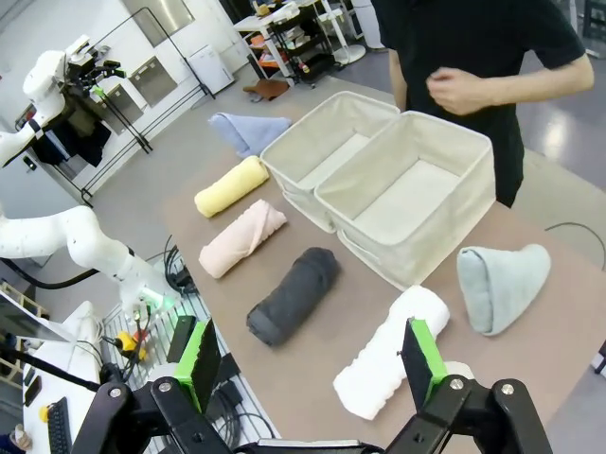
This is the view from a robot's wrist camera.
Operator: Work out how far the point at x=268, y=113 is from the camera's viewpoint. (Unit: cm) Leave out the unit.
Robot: 305.8
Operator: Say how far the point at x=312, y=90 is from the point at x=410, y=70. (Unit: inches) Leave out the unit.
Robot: 100.4
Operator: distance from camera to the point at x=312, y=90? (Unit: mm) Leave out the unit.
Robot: 3040
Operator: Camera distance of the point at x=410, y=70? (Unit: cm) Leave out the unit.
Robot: 69.5
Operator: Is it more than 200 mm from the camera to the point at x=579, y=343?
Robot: Yes
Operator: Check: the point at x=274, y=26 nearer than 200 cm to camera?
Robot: No
